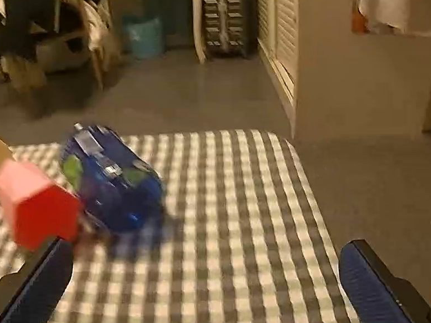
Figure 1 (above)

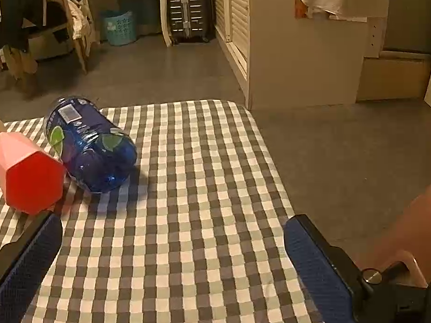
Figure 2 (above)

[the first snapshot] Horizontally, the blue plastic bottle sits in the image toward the left.
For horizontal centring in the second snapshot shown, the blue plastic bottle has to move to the right.
